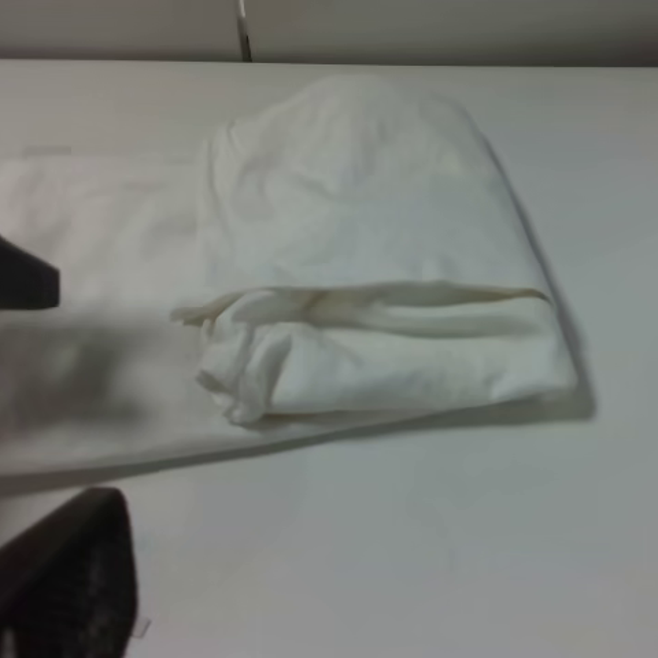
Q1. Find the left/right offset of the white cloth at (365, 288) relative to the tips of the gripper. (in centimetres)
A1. Left: 3.3 centimetres.

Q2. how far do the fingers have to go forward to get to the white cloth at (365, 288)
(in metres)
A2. 0.336 metres.

